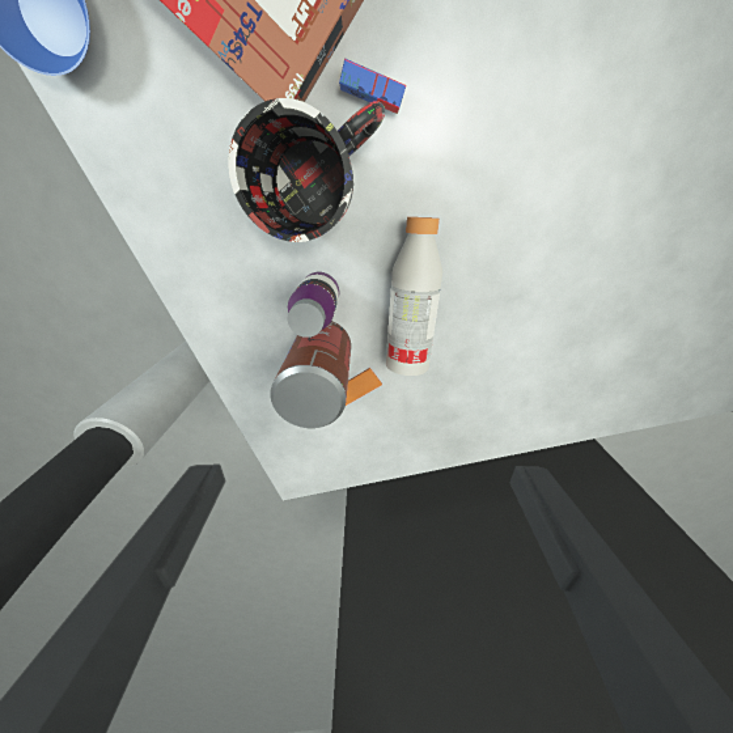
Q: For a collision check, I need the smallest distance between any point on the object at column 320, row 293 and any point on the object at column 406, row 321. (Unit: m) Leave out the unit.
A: 0.05
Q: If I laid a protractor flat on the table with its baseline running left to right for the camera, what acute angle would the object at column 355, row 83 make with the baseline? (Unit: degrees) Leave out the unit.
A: 18
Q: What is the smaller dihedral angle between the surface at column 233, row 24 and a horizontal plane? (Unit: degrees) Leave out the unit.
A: 0
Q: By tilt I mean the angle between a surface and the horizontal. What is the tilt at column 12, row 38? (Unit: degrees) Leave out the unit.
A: 52
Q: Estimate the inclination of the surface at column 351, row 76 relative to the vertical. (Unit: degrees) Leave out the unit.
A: 90
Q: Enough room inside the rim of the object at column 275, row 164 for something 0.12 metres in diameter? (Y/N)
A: N
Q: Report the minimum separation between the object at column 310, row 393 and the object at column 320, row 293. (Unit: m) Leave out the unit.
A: 0.01
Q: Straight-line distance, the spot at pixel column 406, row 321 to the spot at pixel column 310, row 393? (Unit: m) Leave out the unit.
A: 0.12
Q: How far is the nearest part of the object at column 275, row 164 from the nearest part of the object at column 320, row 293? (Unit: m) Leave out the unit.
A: 0.04
